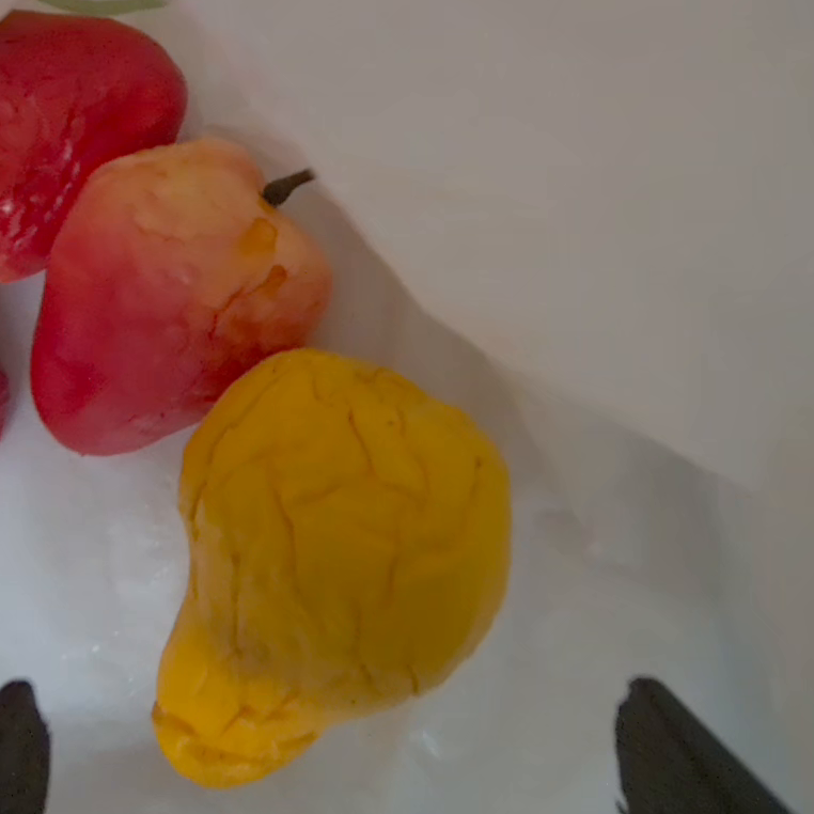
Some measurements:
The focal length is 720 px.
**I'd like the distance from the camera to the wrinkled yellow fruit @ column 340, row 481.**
Close to 122 millimetres.

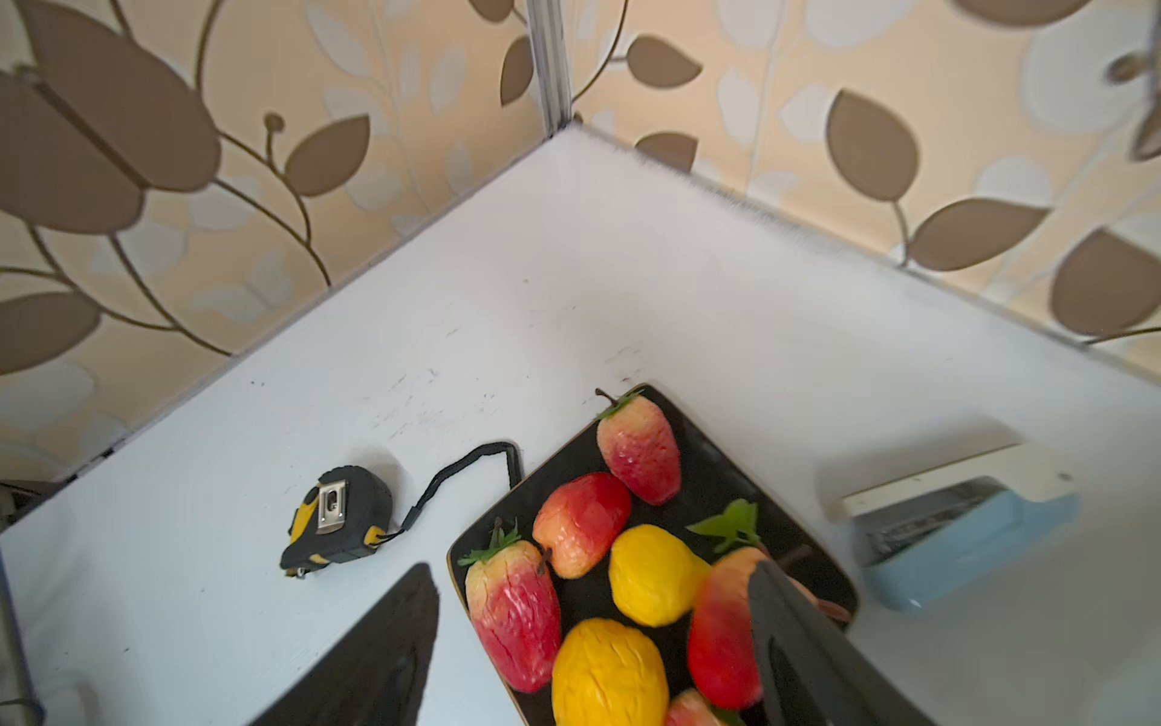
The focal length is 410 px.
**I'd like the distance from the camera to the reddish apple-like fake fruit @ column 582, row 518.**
Close to 262 millimetres.

